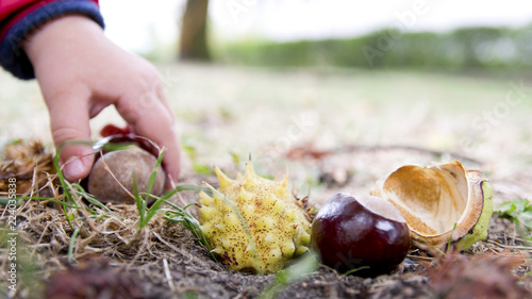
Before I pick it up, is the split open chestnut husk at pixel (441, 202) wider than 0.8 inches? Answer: Yes
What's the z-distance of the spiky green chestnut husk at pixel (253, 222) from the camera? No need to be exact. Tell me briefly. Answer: The camera is 8 inches from the spiky green chestnut husk at pixel (253, 222).
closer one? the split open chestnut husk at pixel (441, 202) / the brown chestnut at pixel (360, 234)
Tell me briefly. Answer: The brown chestnut, I think.
